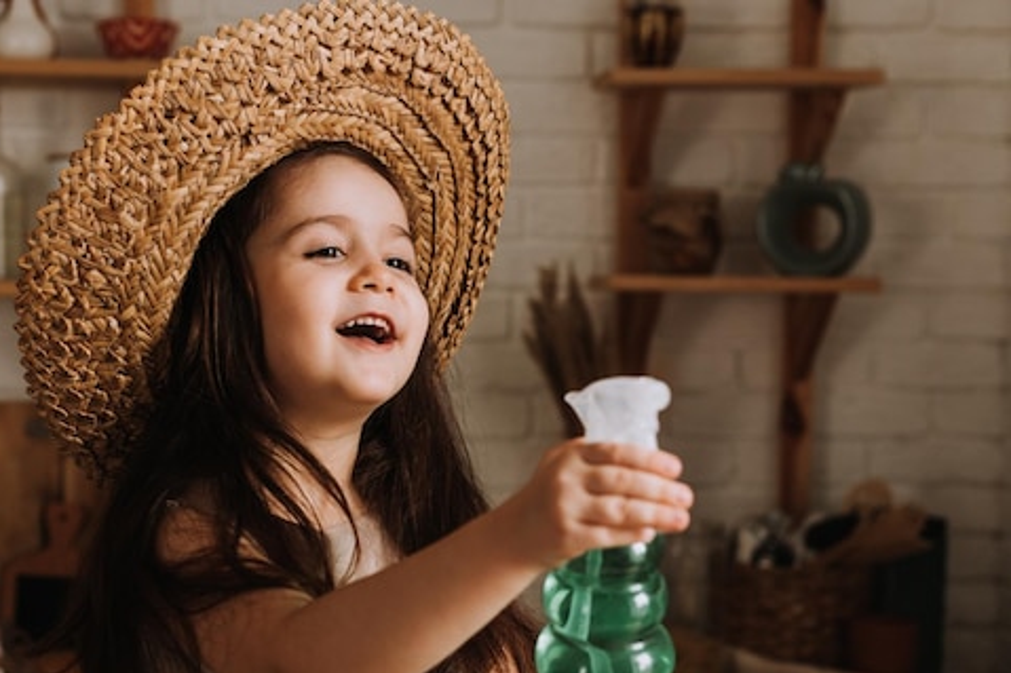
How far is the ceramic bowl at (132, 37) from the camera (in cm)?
243.9
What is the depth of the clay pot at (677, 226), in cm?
253.3
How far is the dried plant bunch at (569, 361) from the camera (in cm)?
253.3
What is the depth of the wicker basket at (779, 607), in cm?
257.6
